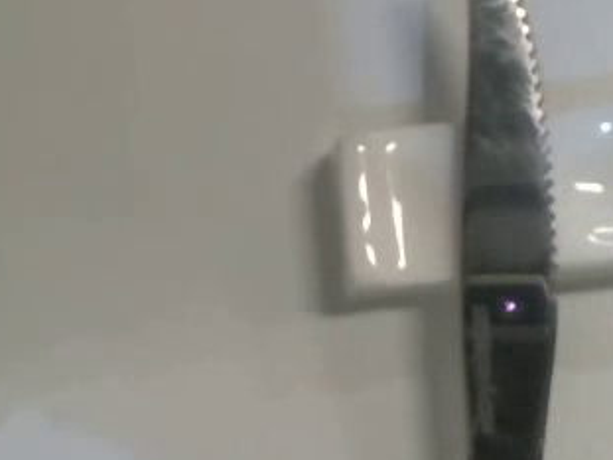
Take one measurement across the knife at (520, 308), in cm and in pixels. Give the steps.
True span ≈ 1.6 cm
Opposite edges: (464, 310), (555, 308)
Apparent span = √((555 − 464)² + (310 − 308)²) = 91 px
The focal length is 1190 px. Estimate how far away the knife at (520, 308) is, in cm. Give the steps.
Distance from the camera = focal length × true span ÷ apparent span = 1190 × 1.6 ÷ 91 = 20.9 cm
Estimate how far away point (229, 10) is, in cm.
24.7
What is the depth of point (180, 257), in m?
0.243
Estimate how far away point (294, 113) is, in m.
0.243
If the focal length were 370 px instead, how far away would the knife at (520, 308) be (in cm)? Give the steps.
Distance from the camera = focal length × true span ÷ apparent span = 370 × 1.6 ÷ 91 = 6.5 cm
